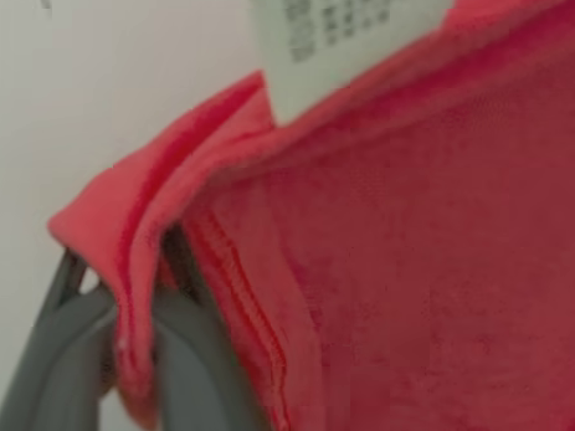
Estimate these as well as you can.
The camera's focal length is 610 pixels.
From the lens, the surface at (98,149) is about 11.3 in away.
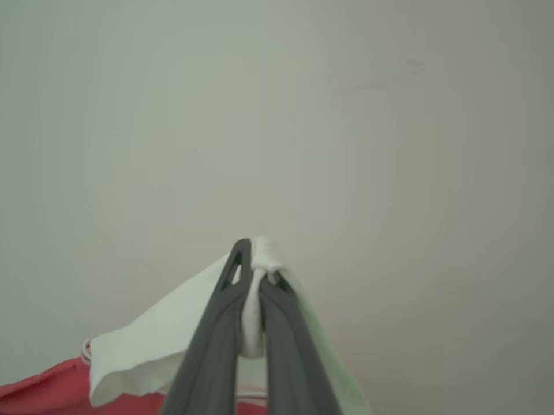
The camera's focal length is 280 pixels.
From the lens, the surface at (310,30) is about 13.0 in away.
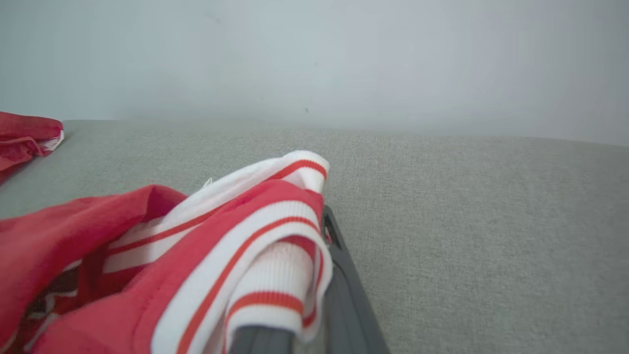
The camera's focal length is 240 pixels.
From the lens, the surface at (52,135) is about 13.3 in away.
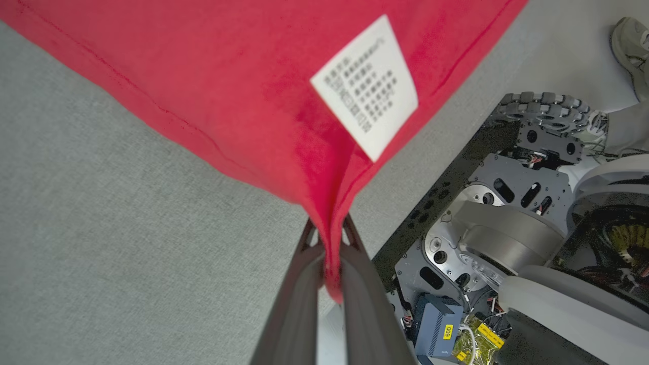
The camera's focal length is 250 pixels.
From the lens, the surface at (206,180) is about 7.0 in away.
